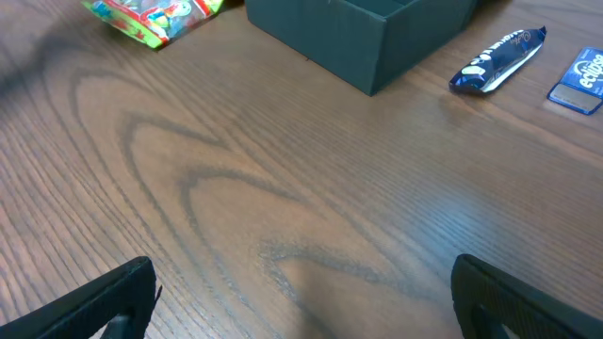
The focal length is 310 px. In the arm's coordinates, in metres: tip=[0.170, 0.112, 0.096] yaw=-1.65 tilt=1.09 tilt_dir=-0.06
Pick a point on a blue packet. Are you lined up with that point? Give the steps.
Blue packet: at (478, 79)
Going straight down, the gripper lands at: (303, 338)
Error right in the image ≈ 0.163 m
Error up in the image ≈ 0.208 m
Image right, in the arm's axes = (cos(yaw), sin(yaw)) = (cos(-1.65), sin(-1.65)) = (-0.079, -0.997)
Image up, in the arm's axes = (-sin(yaw), cos(yaw)) = (0.997, -0.079)
Move = error right × image right + error up × image up = 0.163 × (-0.079, -0.997) + 0.208 × (0.997, -0.079) = (0.194, -0.179) m
New position = tip + move = (0.170, 0.112) + (0.194, -0.179) = (0.364, -0.067) m
Distance to move = √(0.194² + (-0.179)²) = 0.264 m
Lined up (within 0.02 m)? 0.264 ≥ 0.02, so no
